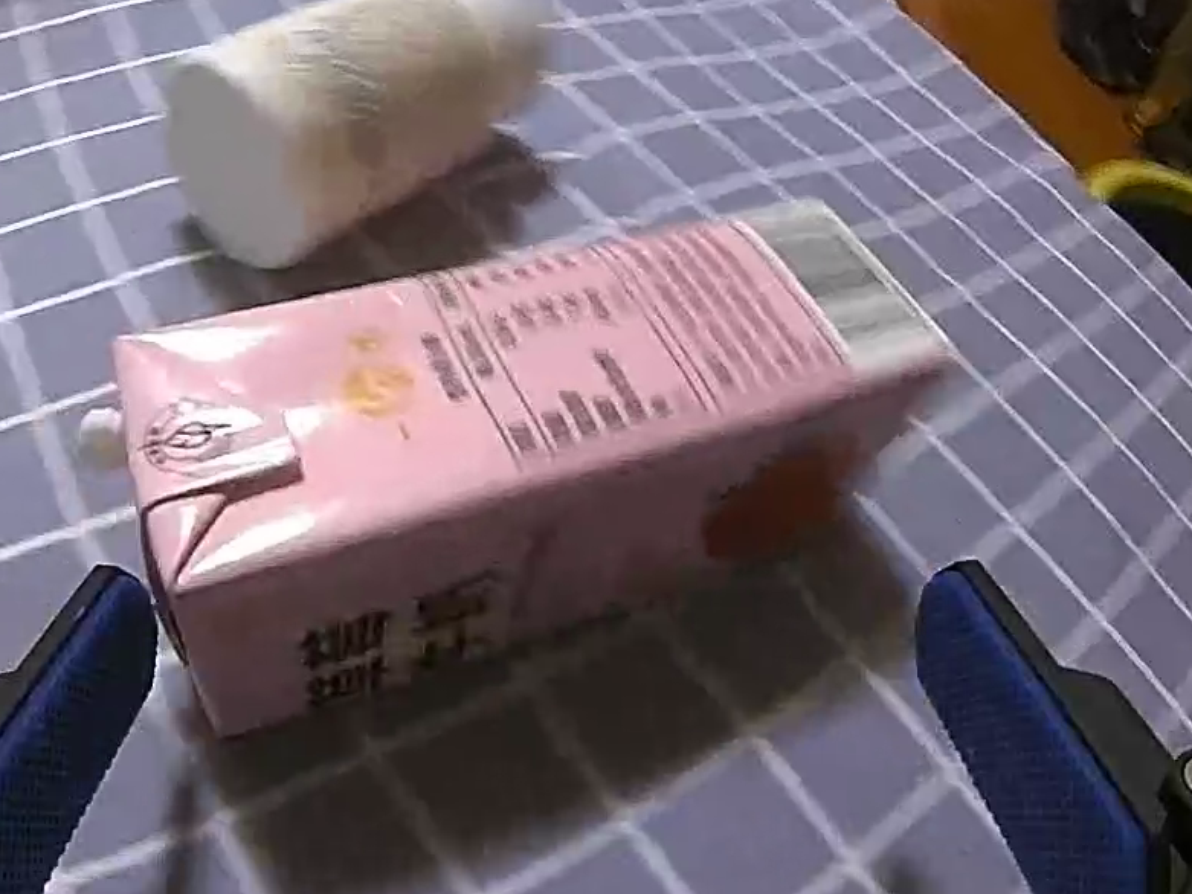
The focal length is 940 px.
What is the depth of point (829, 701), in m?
0.144
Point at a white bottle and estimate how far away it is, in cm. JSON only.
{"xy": [316, 118], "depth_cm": 16.5}
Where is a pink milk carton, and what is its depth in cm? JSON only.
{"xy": [383, 484], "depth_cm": 10.4}
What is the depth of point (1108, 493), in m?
0.186
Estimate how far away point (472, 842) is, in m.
0.120
